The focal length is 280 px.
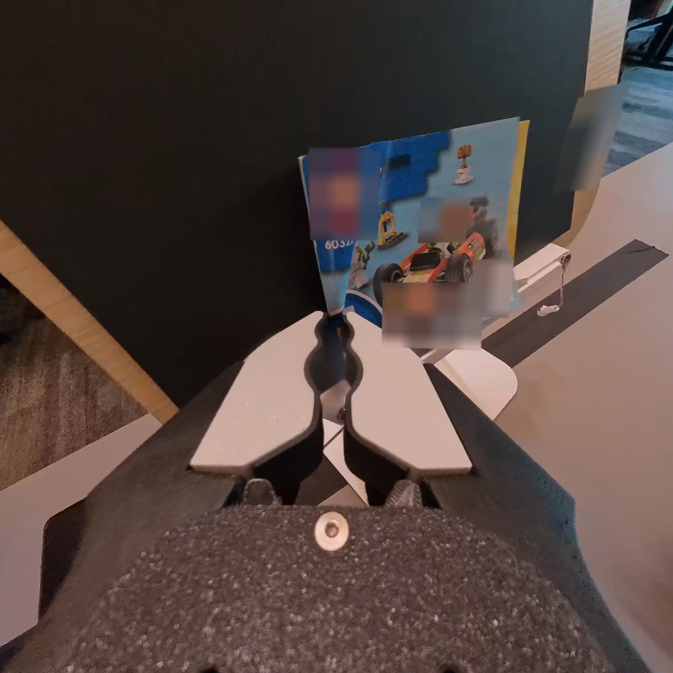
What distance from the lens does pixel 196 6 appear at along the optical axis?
83 millimetres

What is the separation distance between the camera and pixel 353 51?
0.10m

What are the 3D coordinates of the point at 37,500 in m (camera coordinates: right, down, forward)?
(-0.331, 0.181, 0.312)

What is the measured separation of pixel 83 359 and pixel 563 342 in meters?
1.78

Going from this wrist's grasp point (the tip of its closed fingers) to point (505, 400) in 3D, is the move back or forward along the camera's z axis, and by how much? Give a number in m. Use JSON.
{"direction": "forward", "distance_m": 0.172}

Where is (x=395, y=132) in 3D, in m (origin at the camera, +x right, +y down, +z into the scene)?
(0.026, -0.089, 0.122)

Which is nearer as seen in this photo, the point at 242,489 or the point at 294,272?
the point at 242,489

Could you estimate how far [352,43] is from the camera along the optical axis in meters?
0.10

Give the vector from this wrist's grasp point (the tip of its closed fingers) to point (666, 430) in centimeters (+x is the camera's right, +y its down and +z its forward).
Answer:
(33.2, 10.3, 13.9)

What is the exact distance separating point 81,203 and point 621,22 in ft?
0.95

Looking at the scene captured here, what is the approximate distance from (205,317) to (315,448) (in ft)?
0.24

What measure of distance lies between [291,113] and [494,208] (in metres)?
0.12

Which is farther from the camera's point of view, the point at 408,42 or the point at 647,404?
the point at 647,404

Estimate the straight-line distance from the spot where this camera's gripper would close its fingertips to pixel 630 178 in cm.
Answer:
73.1

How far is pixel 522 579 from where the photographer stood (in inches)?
1.74

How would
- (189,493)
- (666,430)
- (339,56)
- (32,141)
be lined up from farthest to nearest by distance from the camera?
(666,430) → (339,56) → (32,141) → (189,493)

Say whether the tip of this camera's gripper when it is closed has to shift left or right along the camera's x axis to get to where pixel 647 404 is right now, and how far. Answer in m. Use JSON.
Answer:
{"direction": "right", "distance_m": 0.331}

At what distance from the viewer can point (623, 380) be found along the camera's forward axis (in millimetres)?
316

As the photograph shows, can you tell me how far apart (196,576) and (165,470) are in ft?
0.08

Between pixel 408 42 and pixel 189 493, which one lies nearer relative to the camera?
pixel 189 493

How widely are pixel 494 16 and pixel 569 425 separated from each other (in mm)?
339

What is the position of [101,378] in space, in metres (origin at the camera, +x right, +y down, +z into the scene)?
(-1.051, 0.189, 1.265)

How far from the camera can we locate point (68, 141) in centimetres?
8.1

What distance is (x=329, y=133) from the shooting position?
0.364 feet

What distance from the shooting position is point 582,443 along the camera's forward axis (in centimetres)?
28.5

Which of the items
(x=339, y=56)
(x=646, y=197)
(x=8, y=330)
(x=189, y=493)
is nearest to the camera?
(x=189, y=493)

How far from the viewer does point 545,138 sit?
0.16 metres
